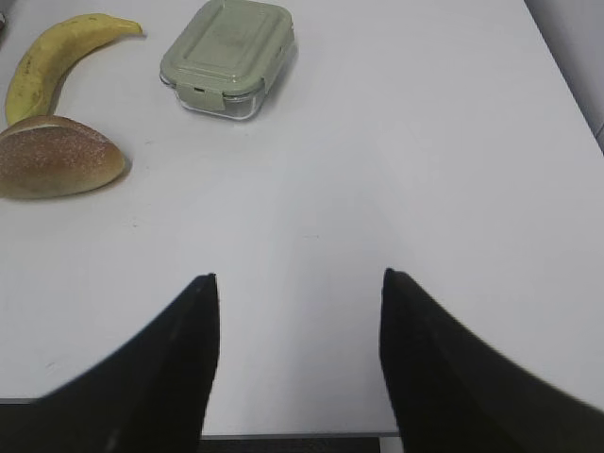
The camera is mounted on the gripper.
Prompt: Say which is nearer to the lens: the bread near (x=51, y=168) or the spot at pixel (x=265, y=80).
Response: bread near (x=51, y=168)

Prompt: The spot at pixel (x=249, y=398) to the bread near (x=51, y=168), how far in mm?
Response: 237

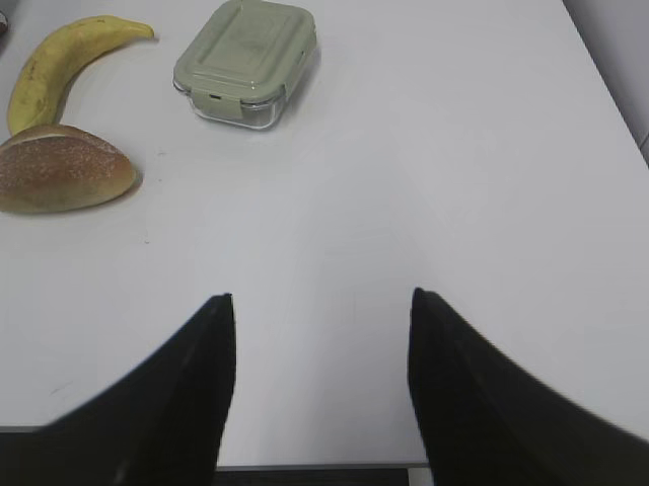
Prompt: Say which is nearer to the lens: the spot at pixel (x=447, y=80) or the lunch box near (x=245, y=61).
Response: lunch box near (x=245, y=61)

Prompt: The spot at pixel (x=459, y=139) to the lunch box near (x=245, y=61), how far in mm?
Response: 206

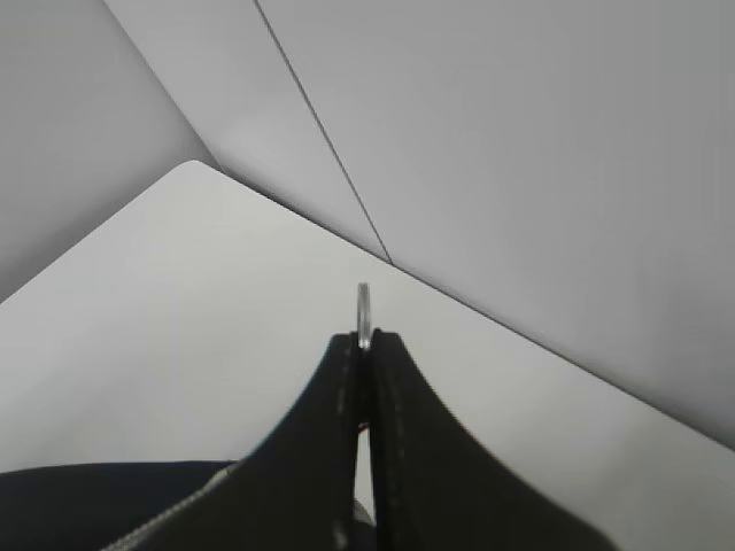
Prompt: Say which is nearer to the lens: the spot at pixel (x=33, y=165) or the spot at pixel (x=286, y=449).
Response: spot at pixel (x=286, y=449)

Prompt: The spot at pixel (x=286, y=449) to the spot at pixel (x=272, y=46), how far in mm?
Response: 316

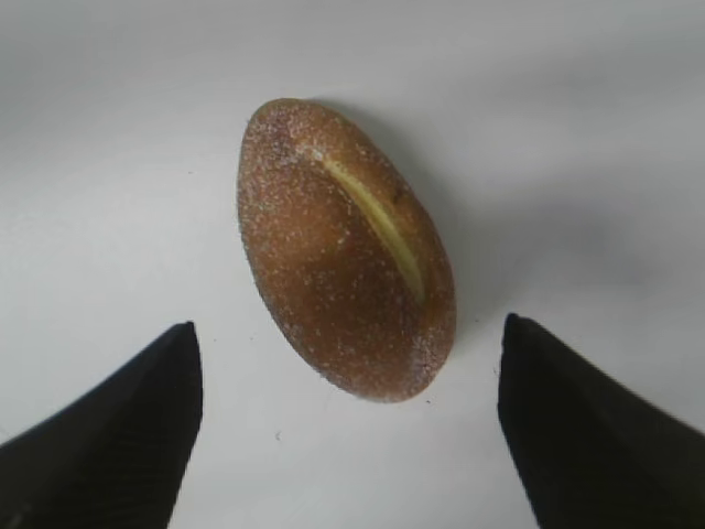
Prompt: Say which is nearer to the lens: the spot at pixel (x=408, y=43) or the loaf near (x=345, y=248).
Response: loaf near (x=345, y=248)

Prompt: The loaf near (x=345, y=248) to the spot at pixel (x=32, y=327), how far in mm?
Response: 149

